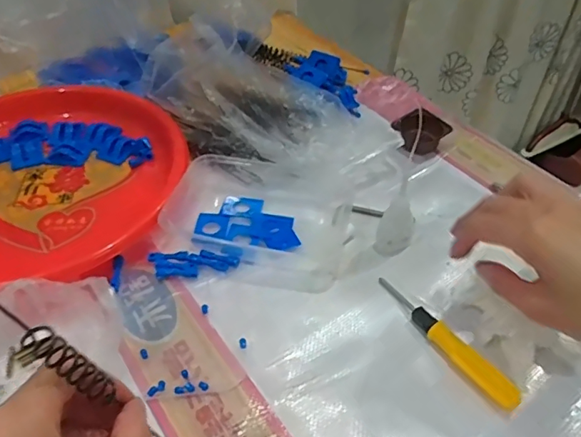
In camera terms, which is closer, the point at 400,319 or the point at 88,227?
the point at 400,319

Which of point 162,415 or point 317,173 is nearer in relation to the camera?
point 162,415

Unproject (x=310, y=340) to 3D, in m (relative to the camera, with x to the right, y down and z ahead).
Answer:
(0.016, 0.100, 0.418)

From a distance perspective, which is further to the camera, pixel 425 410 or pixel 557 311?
pixel 425 410

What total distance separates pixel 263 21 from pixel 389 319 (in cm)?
57.2

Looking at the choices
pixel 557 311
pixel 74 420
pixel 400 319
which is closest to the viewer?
pixel 74 420

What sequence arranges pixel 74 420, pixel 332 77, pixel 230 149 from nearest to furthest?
pixel 74 420, pixel 230 149, pixel 332 77

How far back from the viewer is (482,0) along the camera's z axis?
4.059ft

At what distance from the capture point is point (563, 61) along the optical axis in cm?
151.4

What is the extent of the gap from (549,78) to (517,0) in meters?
0.34

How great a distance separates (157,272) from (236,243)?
0.252 feet

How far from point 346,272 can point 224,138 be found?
0.21 meters

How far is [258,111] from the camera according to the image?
1.715 feet

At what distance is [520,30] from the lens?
1.38 m

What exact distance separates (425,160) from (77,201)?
0.38m

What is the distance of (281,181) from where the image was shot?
536mm

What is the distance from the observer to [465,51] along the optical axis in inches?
52.58

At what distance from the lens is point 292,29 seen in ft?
2.66

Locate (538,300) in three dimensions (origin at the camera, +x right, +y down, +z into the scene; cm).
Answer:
(15.2, 5.0, 31.1)

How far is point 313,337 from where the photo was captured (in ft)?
1.38

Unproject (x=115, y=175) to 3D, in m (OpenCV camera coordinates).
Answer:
(-0.193, -0.048, 0.562)

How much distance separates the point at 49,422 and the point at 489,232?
0.901 ft

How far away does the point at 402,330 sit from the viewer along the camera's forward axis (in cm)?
42.2
